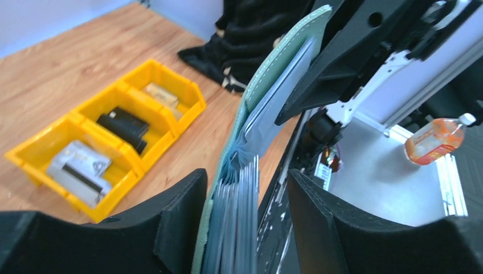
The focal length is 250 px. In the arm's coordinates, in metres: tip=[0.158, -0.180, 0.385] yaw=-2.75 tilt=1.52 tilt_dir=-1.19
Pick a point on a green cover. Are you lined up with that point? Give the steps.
Green cover: at (309, 28)
Going straight down, the gripper lands at: (244, 170)
Offset right in the image ≈ 0.006 m
Offset up in the image ≈ 0.028 m
Image right, in the arm's axes = (cos(yaw), sin(yaw)) = (cos(-2.75), sin(-2.75)) = (-0.924, -0.382)
Image up, in the arm's axes = (-sin(yaw), cos(yaw)) = (0.382, -0.924)
Move = offset right × image right + offset up × image up = 0.006 × (-0.924, -0.382) + 0.028 × (0.382, -0.924) = (0.005, -0.028) m
Target = tip + move = (0.158, -0.180) + (0.005, -0.028) = (0.163, -0.208) m
Length of the move = √(0.005² + (-0.028)²) = 0.028 m
Lined up (within 0.02 m)? 0.028 ≥ 0.02, so no
